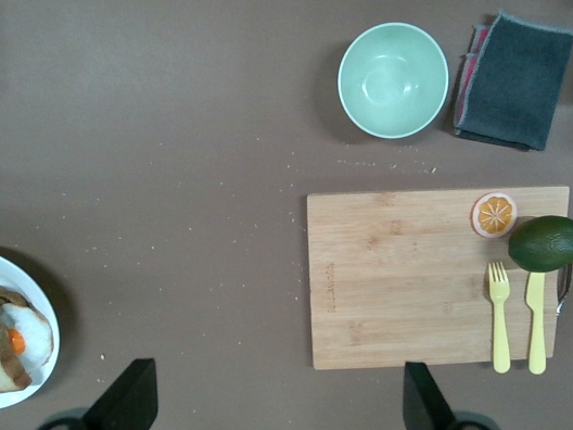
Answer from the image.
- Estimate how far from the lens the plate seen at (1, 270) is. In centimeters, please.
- 53.7 centimeters or so.
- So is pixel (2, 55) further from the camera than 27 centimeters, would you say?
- yes
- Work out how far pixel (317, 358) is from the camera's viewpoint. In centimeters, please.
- 55.4 centimeters from the camera.
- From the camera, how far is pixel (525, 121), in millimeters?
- Somewhere near 471 millimeters.
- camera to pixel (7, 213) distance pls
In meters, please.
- Its depth is about 0.545 meters.
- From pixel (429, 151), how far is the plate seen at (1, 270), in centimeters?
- ~54.9 centimeters
